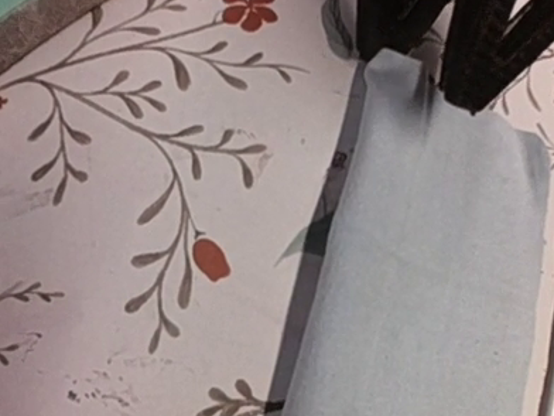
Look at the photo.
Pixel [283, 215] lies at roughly 11.8 cm from the camera.
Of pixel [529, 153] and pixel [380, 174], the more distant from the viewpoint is pixel [529, 153].
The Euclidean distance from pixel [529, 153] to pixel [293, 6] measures 9.2 cm.
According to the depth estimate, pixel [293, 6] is 14.3 cm from the camera.
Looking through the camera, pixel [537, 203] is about 14.1 cm away.
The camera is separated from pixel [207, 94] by 12.5 cm.
